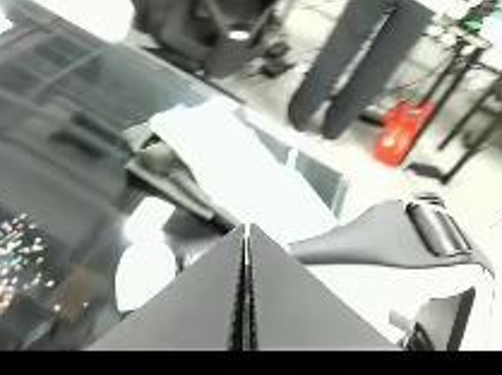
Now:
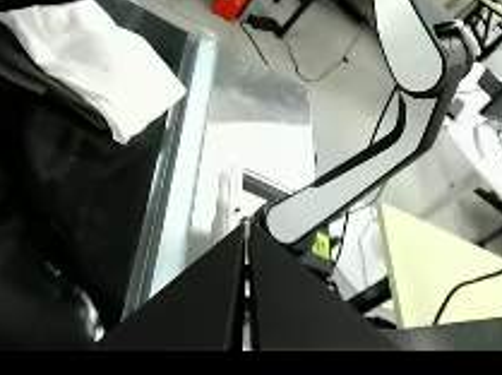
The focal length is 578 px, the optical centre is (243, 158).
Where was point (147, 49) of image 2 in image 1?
[305, 184]
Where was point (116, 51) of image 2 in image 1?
[275, 185]
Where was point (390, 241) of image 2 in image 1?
out of view
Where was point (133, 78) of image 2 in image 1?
[288, 209]
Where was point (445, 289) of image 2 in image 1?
out of view
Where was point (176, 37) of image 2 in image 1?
[331, 176]
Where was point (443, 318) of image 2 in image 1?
out of view
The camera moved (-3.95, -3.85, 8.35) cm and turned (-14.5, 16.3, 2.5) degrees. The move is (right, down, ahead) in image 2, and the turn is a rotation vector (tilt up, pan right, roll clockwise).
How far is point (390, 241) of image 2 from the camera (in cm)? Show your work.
In image 1: out of view, so can't triangulate
Estimated depth ≈ 104.4 cm
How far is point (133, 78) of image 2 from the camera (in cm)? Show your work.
In image 1: (288, 209)
Lens distortion: small
With the camera's turn undone = (288, 209) rotated by (14.5, -16.3, -2.5) degrees = (119, 62)
Parallax in y = 62 - 78 = -16 px
Pixels from centre = 62 - 158 = -96 px
Depth = (focal length * move down - pixels from centre * move ahead) / parallax = (578 * (-3.85) - (-96) * 8.35) / (-16) = (-2225.3 - (-801.6)) / (-16) = -1423.7 / (-16) = 89.0 cm
